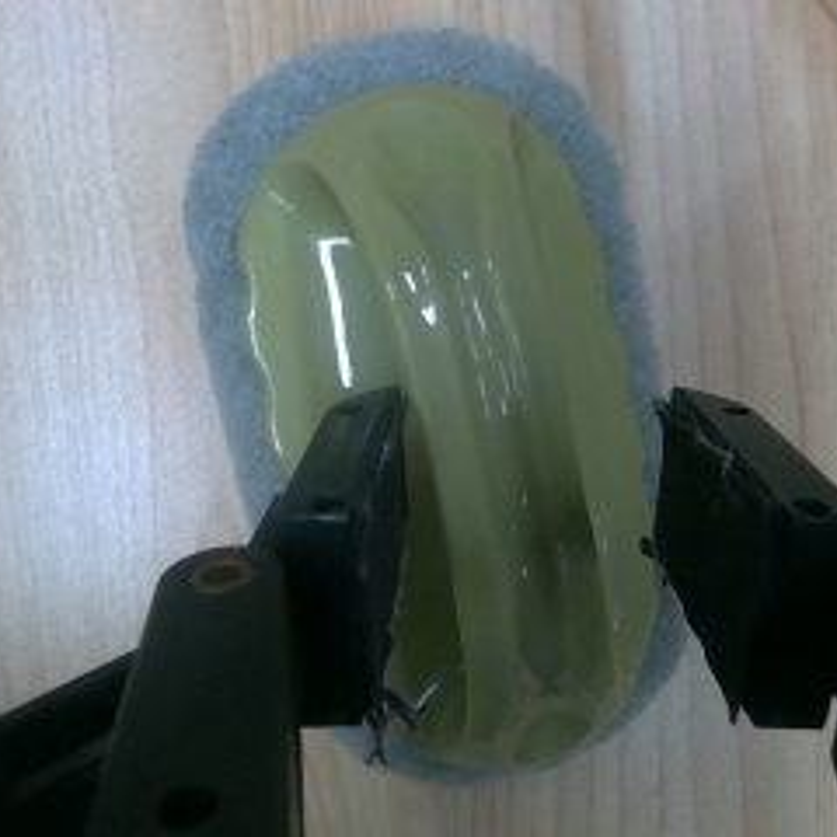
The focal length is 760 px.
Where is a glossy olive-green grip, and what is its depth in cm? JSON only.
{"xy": [420, 256], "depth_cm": 10.7}
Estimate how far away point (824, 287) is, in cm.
16.6
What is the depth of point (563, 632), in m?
0.122
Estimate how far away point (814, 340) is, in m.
0.167
